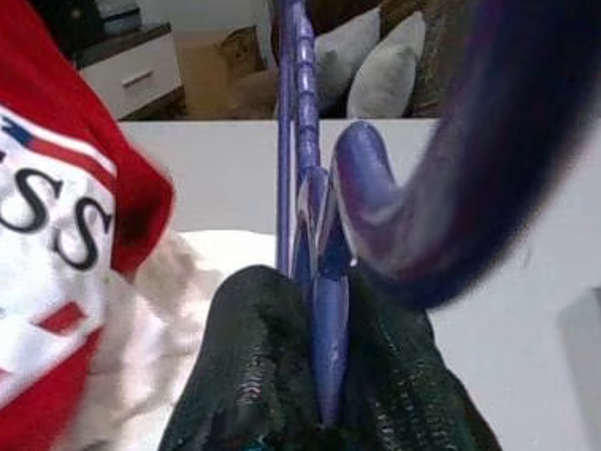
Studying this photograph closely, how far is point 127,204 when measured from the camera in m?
0.30

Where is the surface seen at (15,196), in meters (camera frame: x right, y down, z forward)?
(-0.115, -0.012, 0.251)

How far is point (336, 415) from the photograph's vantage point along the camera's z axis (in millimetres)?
67

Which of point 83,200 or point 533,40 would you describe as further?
point 83,200

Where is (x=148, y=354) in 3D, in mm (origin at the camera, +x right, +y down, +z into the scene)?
(-67, 57, 276)

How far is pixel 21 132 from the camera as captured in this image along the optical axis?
0.870 feet

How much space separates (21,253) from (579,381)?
0.26m

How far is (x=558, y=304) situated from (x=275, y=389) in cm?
35.0

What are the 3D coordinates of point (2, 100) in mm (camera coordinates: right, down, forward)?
(-127, -53, 265)

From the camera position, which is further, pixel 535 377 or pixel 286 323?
pixel 535 377

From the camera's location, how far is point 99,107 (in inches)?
12.00

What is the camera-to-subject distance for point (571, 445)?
281mm

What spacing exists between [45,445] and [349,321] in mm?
173

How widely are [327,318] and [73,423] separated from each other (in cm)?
20.2

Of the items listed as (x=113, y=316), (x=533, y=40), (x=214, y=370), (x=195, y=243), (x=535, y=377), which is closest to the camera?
(x=533, y=40)

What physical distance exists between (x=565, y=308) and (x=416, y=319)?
1.087 feet

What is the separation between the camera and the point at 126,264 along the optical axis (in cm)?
29.7

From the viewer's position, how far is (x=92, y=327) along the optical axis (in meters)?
0.24

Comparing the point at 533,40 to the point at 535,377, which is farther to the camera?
the point at 535,377

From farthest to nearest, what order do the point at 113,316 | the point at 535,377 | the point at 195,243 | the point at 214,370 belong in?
the point at 195,243 → the point at 535,377 → the point at 113,316 → the point at 214,370

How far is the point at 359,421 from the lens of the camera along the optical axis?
64mm

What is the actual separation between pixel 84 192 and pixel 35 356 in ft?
0.26

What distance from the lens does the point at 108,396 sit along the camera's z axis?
0.26m
